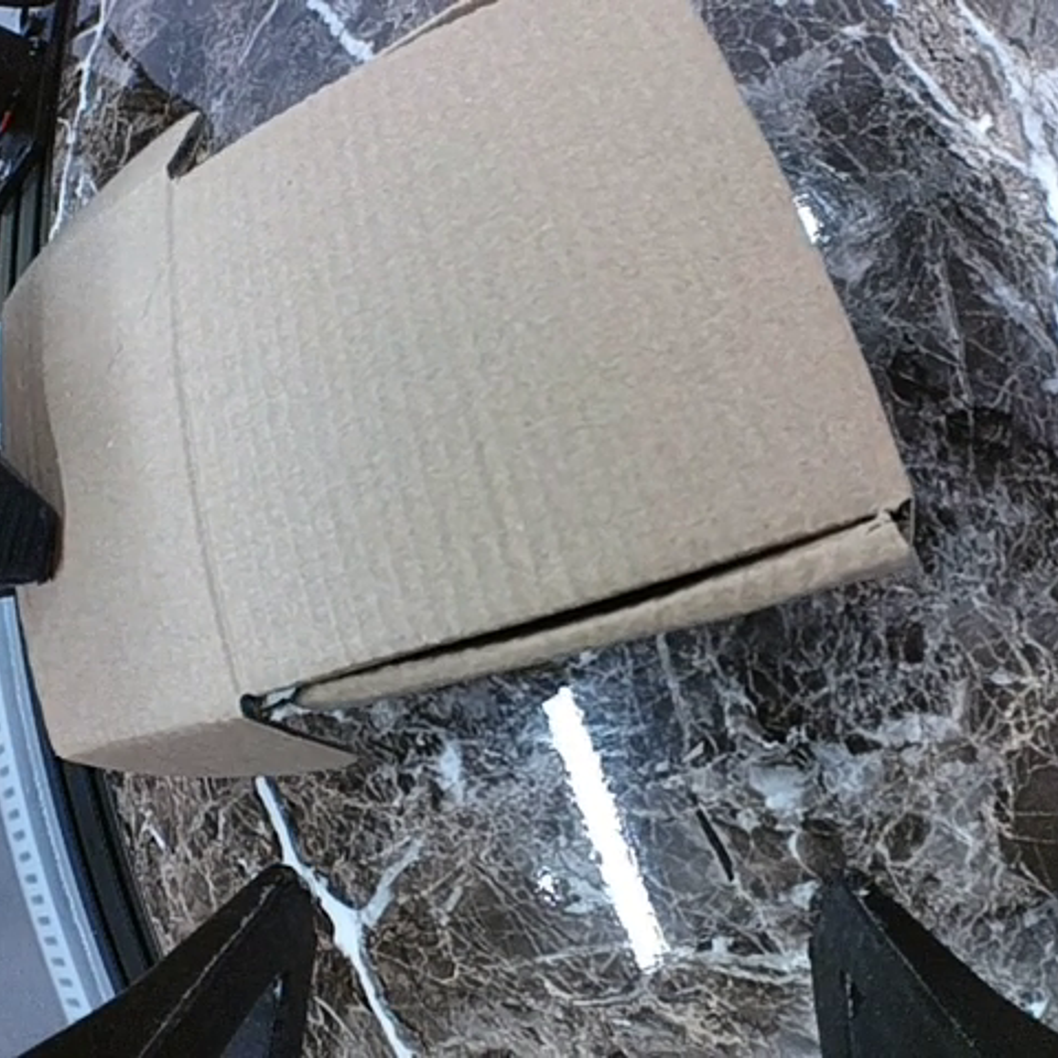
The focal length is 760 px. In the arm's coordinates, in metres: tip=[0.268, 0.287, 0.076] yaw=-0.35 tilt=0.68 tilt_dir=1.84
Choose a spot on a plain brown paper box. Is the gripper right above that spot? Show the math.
Plain brown paper box: pixel (468, 375)
Going straight down, the gripper lands at: (695, 800)
Gap right in the image ~ -0.013 m
Gap up in the image ~ 0.074 m
Image right, in the arm's axes = (cos(yaw), sin(yaw)) = (cos(-0.35), sin(-0.35)) = (0.939, -0.343)
Image up, in the arm's axes = (-sin(yaw), cos(yaw)) = (0.343, 0.939)
Move = gap right * image right + gap up * image up = -0.013 * (0.939, -0.343) + 0.074 * (0.343, 0.939) = (0.013, 0.074) m
Target = tip + move = (0.268, 0.287) + (0.013, 0.074) = (0.281, 0.361) m
Distance to move = sqrt(0.013**2 + 0.074**2) = 0.075 m
Lined up (within 0.02 m)? 0.075 >= 0.02, so no
